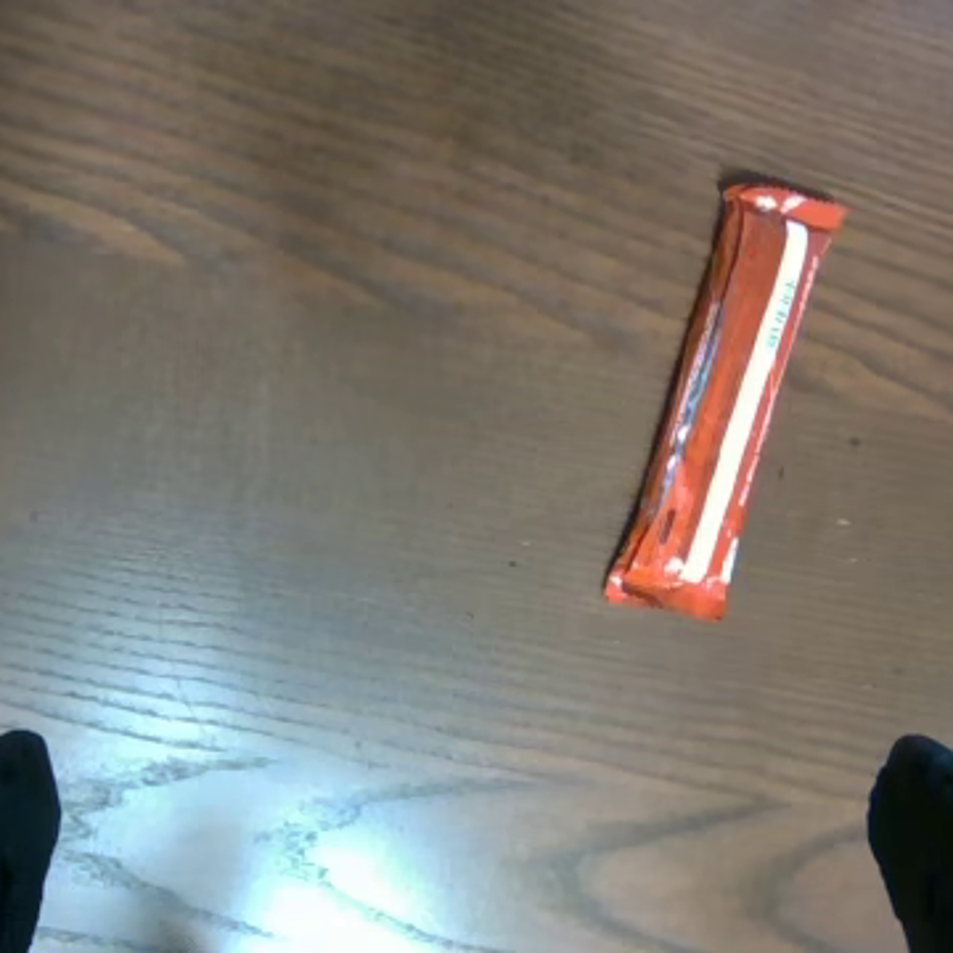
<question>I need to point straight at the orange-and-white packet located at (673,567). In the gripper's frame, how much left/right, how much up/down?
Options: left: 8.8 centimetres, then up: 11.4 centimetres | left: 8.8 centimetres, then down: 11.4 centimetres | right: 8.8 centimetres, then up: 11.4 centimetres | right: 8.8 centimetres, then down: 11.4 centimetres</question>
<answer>right: 8.8 centimetres, then down: 11.4 centimetres</answer>
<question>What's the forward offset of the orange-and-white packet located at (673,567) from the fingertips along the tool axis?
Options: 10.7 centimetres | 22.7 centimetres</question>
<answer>22.7 centimetres</answer>
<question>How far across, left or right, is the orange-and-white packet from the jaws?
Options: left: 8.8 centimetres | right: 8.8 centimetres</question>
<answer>right: 8.8 centimetres</answer>
